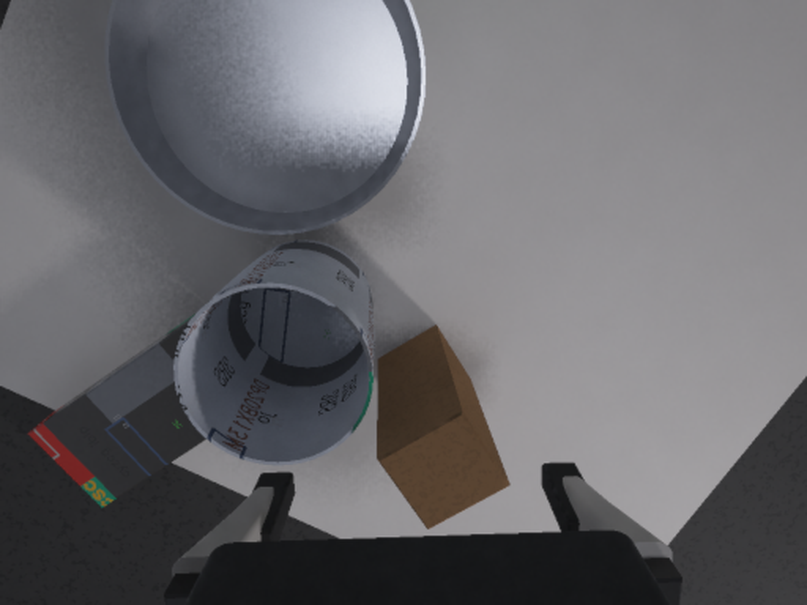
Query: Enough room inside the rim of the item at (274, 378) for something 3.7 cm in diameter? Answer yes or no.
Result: yes
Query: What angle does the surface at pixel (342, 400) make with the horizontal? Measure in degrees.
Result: 90 deg
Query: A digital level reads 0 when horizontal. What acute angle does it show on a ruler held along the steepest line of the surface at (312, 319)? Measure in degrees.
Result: 0 deg
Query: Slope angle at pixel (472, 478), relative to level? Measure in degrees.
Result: 0 deg
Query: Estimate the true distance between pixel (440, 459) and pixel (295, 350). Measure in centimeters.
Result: 9.4 cm
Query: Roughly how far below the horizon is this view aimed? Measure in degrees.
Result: 74 deg
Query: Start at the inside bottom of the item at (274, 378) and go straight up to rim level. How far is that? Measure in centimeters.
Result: 7.2 cm
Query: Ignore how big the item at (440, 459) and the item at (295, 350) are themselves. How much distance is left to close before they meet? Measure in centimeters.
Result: 1.0 cm
